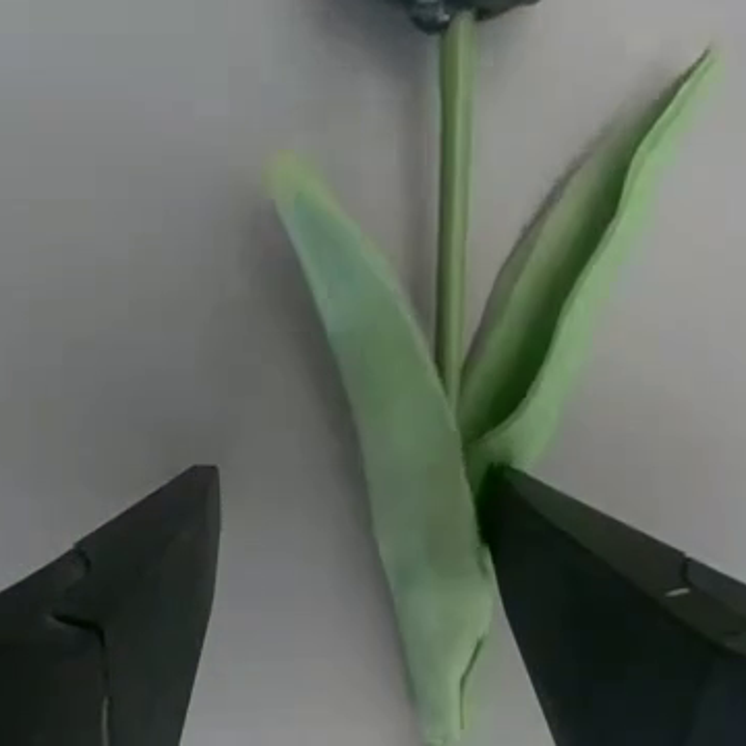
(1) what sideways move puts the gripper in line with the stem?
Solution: Right by 0.5 inches
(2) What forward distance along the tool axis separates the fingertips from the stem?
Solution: Approximately 0.4 inches
